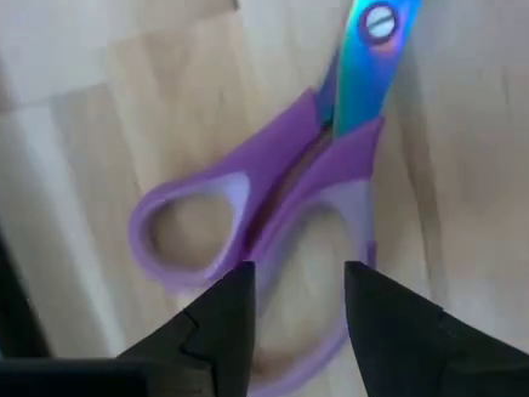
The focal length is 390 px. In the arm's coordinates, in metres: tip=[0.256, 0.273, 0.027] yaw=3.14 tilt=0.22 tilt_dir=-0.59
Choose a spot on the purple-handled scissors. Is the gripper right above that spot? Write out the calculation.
Purple-handled scissors: at (274, 219)
Going straight down, the gripper lands at: (310, 242)
Offset right in the picture ≈ -0.012 m
Offset up in the picture ≈ 0.011 m
Picture right, in the arm's axes = (cos(yaw), sin(yaw)) = (cos(3.14), sin(3.14)) = (-1.000, 0.002)
Picture up, in the arm's axes = (-sin(yaw), cos(yaw)) = (-0.002, -1.000)
Move = offset right × picture right + offset up × picture up = -0.012 × (-1.000, 0.002) + 0.011 × (-0.002, -1.000) = (0.012, -0.011) m
Goal = tip + move = (0.256, 0.273) + (0.012, -0.011) = (0.268, 0.262) m
Length of the move = √(0.012² + (-0.011)²) = 0.016 m
Lined up (within 0.02 m)? 0.016 < 0.02, so yes
